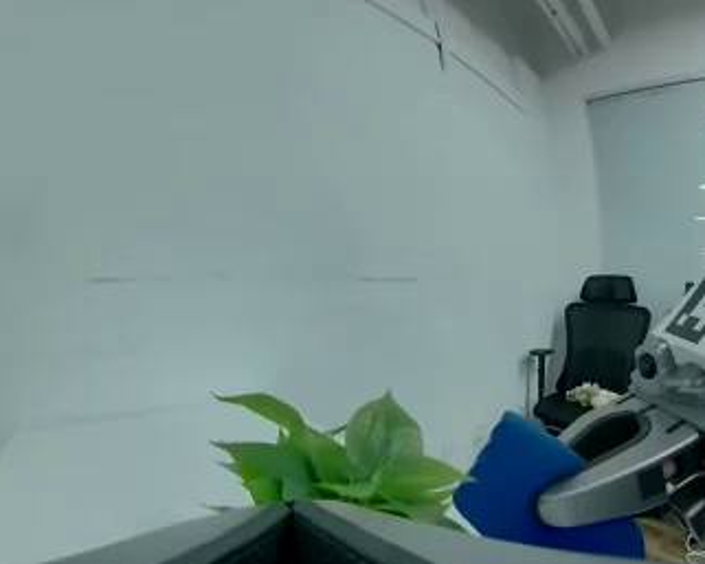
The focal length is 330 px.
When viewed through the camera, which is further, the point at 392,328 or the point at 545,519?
the point at 392,328

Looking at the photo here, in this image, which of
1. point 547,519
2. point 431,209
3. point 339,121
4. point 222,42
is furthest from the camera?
point 431,209

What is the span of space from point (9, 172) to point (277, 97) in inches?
27.35

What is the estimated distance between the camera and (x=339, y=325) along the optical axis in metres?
0.97

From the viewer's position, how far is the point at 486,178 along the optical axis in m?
1.58

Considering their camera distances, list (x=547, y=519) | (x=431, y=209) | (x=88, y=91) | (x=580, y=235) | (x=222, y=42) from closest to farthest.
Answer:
(x=547, y=519)
(x=88, y=91)
(x=222, y=42)
(x=431, y=209)
(x=580, y=235)

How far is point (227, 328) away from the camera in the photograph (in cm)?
75.3

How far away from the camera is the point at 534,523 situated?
0.525 feet

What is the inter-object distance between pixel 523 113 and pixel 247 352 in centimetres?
217.2

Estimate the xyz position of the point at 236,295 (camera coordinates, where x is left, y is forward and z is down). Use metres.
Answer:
(0.280, 0.775, 0.027)

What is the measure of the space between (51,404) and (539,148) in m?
2.67

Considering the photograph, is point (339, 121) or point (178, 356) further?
point (339, 121)

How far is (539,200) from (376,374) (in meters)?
1.63

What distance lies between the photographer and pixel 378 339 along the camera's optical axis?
3.511 feet

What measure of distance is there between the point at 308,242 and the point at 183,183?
36.2 cm

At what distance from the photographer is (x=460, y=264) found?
1.39 meters

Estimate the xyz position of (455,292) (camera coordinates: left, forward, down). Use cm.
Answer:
(-41.5, 135.9, 3.7)

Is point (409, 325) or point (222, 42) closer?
point (222, 42)

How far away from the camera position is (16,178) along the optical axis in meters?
0.48

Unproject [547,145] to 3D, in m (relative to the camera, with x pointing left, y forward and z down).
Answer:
(-1.344, 2.209, -0.953)

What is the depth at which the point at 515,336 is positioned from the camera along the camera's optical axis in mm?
1722

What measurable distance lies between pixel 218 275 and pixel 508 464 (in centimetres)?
71.6

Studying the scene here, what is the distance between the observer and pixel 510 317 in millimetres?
1686
